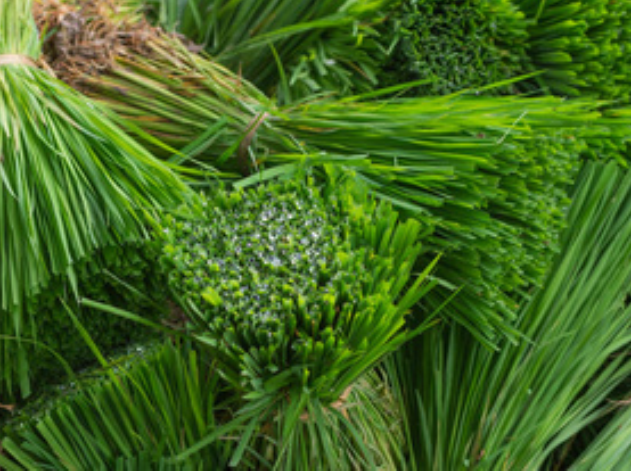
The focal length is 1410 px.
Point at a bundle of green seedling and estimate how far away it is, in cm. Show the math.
Position in the image: (367, 137)
Edge pixels: (48, 46), (563, 210)
Apparent size = √((563 − 48)² + (210 − 46)²) = 540 px
Real size ≈ 33.0 cm
Depth = focal length × real size / apparent size = 1410 × 33.0 / 540 = 86.2 cm
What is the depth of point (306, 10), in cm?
95.7
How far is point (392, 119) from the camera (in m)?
0.871
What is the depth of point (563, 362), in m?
0.890
